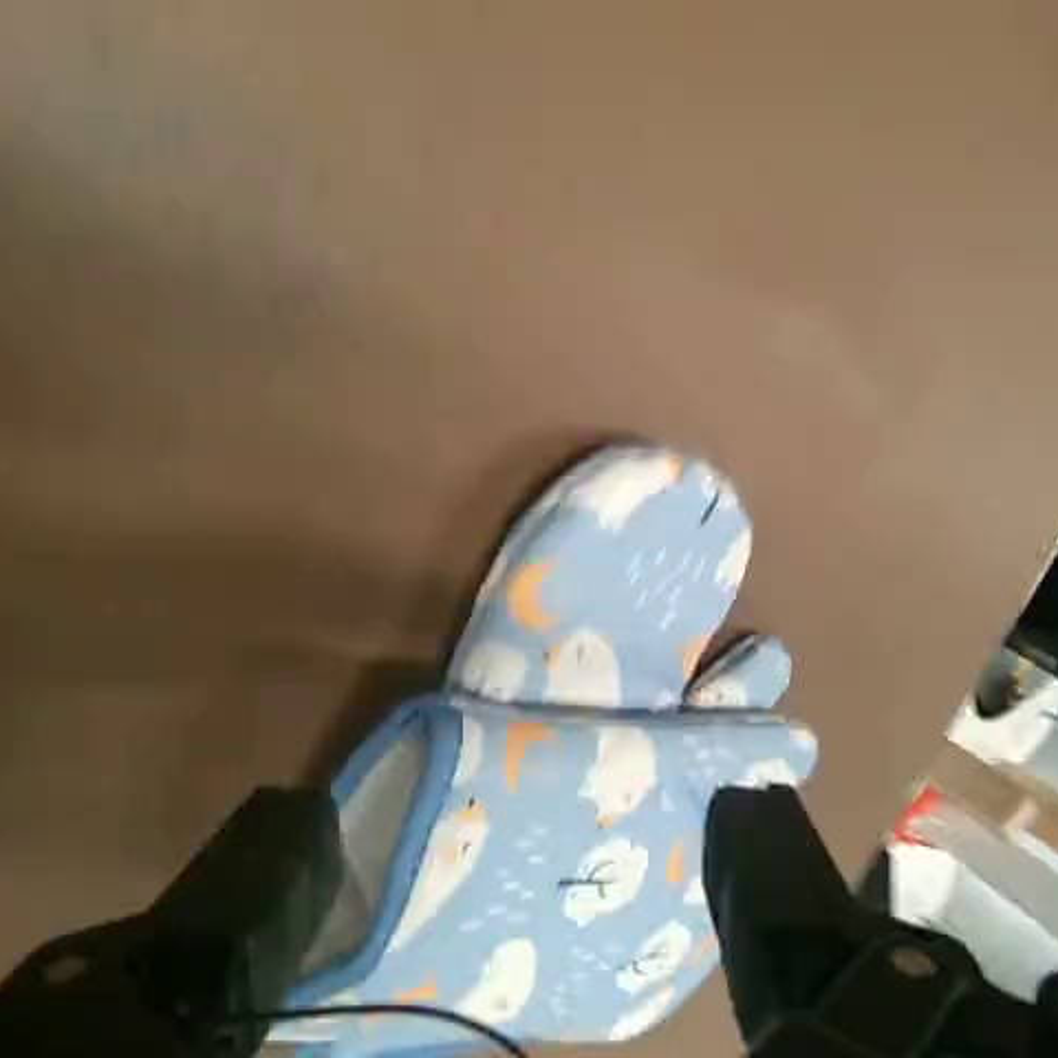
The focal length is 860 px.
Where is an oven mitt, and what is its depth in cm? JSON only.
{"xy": [541, 909], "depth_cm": 30.3}
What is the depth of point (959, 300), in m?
0.362
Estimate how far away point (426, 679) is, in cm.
28.7
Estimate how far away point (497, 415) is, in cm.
26.2
